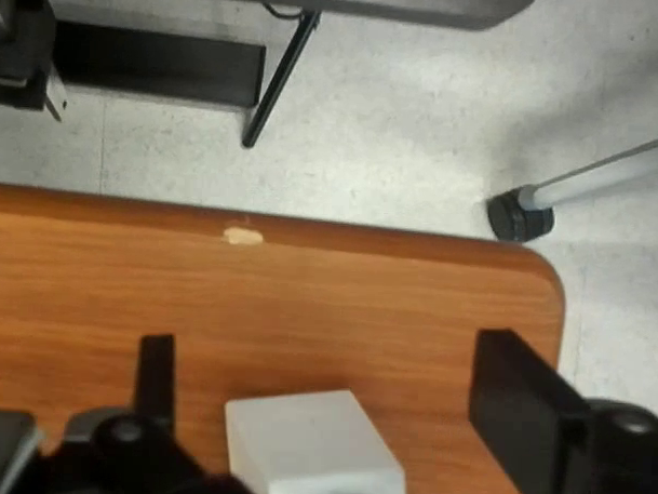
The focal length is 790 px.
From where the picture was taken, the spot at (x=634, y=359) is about 124.3 centimetres away.
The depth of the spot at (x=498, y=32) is 112.1 centimetres.
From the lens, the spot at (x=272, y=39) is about 102.7 centimetres away.
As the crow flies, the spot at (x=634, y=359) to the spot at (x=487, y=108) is 43.7 centimetres.
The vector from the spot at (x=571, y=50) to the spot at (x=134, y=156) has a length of 60.1 centimetres.
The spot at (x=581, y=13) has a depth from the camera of 114.8 centimetres.
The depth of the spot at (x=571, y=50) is 114.8 centimetres.
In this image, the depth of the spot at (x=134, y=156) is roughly 100.6 centimetres.
